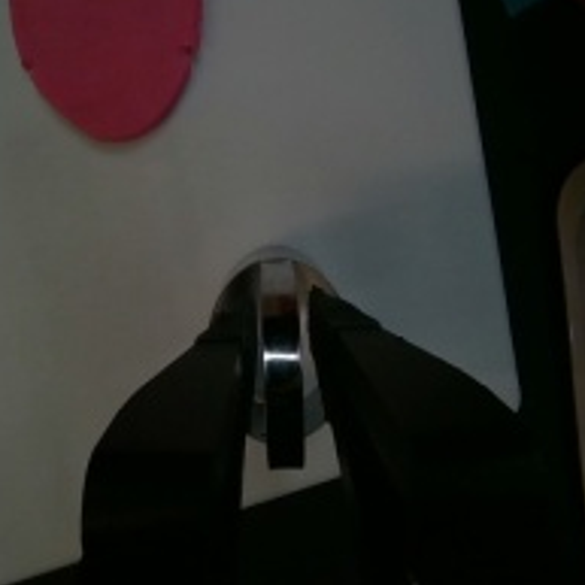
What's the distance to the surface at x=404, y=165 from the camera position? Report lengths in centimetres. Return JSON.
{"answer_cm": 16.5}
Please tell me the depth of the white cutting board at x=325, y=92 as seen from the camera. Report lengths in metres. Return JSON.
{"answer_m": 0.159}
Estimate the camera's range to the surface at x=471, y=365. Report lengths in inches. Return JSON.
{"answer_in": 7.0}
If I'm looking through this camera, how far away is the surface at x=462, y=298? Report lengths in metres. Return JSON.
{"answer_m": 0.173}
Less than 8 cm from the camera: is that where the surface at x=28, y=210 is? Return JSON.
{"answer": false}
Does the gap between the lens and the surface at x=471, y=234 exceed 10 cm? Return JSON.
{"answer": true}
